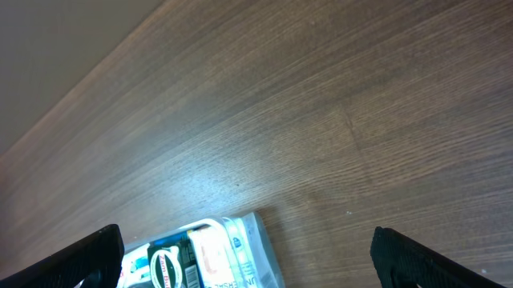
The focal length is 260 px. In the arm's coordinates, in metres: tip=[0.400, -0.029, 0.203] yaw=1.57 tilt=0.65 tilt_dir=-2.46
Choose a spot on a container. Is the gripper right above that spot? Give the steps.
Container: pixel (214, 253)
Spot straight below the gripper: (338, 185)
Offset right in the picture: about -0.133 m
Offset up in the picture: about -0.081 m
Picture right, in the arm's axes = (cos(yaw), sin(yaw)) = (cos(1.57), sin(1.57)) = (0.001, 1.000)
Picture up, in the arm's axes = (-sin(yaw), cos(yaw)) = (-1.000, 0.001)
Move = offset right * picture right + offset up * picture up = -0.133 * (0.001, 1.000) + (-0.081) * (-1.000, 0.001) = (0.081, -0.133) m
Goal = tip + move = (0.400, -0.029) + (0.081, -0.133) = (0.481, -0.162) m
Length of the move = sqrt(0.081^2 + (-0.133)^2) = 0.156 m
Lined up (within 0.02 m)? 0.156 >= 0.02, so no
